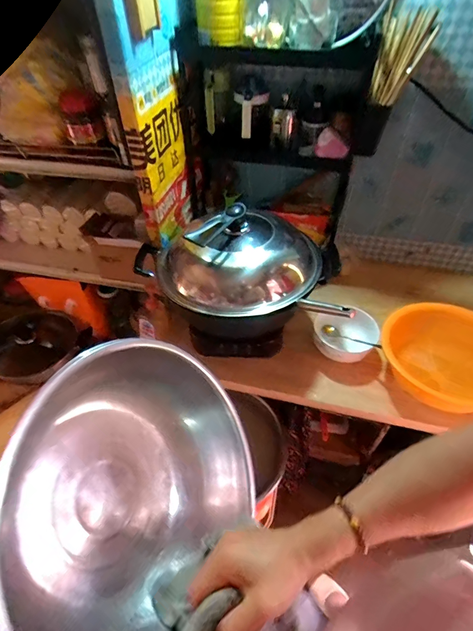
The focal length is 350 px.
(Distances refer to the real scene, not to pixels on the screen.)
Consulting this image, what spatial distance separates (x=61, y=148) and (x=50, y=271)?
0.474 meters

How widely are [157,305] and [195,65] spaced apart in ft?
2.047

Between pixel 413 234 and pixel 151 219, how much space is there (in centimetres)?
80.3

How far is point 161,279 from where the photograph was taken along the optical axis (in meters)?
0.798

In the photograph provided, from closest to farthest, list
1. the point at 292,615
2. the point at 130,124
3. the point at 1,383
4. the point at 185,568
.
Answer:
1. the point at 292,615
2. the point at 185,568
3. the point at 130,124
4. the point at 1,383

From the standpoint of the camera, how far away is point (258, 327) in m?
0.883

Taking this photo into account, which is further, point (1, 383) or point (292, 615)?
point (1, 383)

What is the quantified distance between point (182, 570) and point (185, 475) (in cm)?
9.1

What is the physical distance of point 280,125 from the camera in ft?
2.994

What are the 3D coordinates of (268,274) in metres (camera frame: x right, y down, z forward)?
(0.073, -0.092, 0.790)

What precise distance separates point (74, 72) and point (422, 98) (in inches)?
32.55

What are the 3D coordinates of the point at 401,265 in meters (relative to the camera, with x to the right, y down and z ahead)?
(0.554, -0.167, 1.188)

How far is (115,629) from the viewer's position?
1.057 ft

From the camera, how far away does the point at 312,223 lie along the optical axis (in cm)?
104.5

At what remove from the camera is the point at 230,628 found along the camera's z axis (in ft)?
0.928

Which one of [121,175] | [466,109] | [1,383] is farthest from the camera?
[1,383]

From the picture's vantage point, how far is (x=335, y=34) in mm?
840

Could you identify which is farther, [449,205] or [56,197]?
[56,197]

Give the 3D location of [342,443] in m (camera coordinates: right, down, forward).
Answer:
(0.396, 0.476, 1.314)

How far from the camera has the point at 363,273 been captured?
1203mm

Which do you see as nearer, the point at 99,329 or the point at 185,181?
the point at 185,181

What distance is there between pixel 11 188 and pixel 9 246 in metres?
0.223

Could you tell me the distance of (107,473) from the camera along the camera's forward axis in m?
0.388
